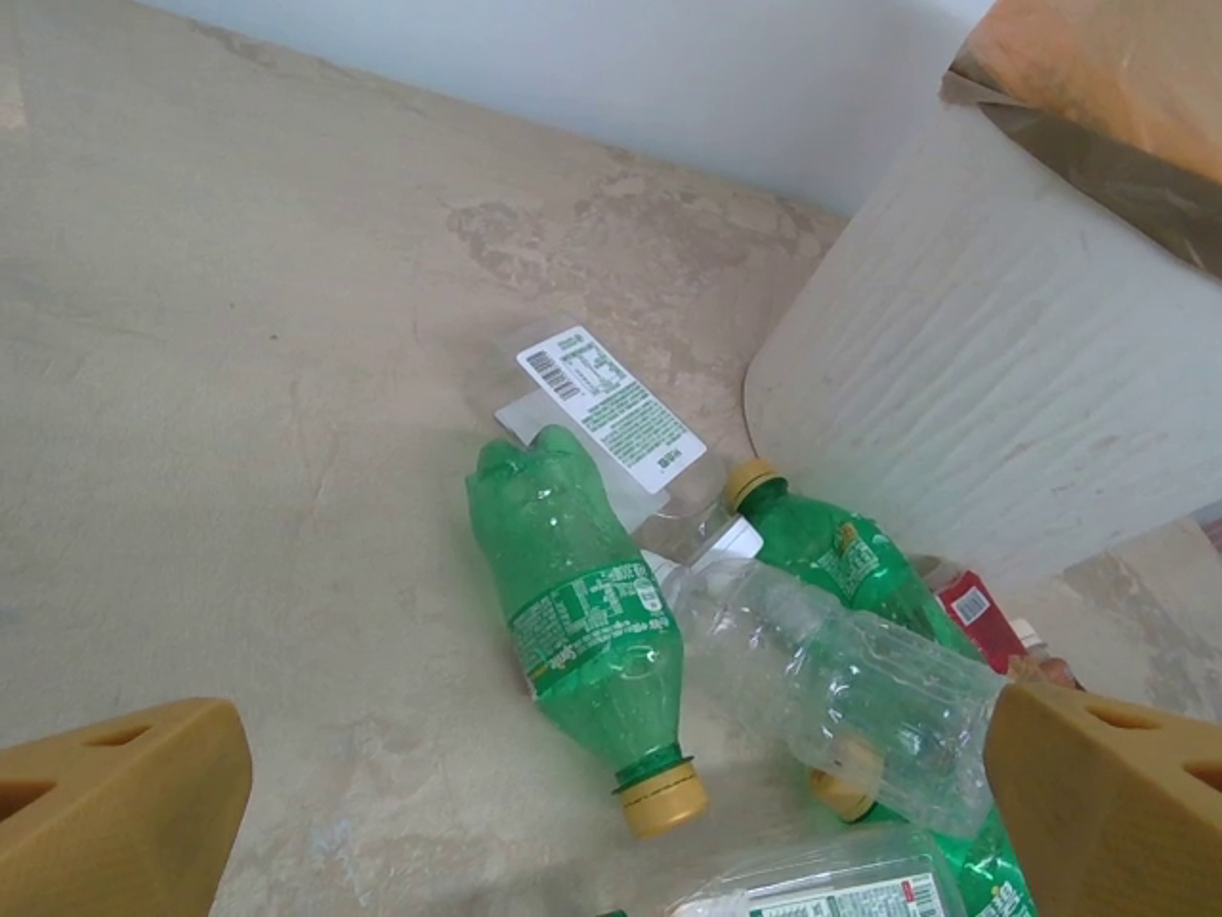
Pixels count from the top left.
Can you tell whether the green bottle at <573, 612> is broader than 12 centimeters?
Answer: no
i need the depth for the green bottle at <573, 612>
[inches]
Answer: 10.6 inches
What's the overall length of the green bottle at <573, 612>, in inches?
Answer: 6.1 inches
